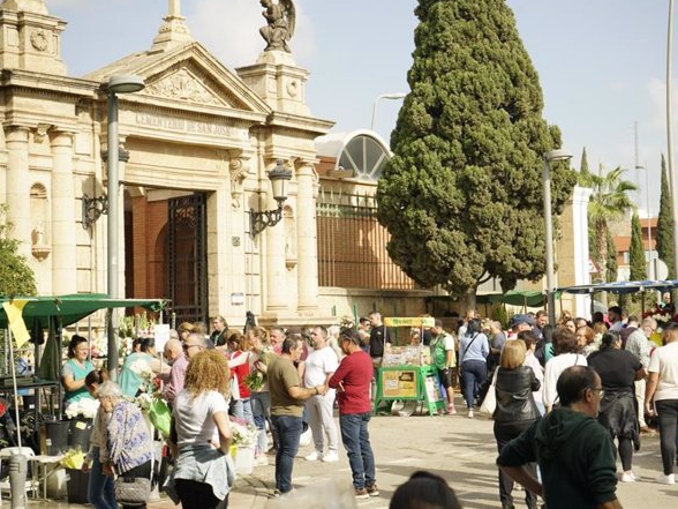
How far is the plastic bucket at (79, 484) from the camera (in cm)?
1296.9
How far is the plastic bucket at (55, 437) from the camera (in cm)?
1400.0
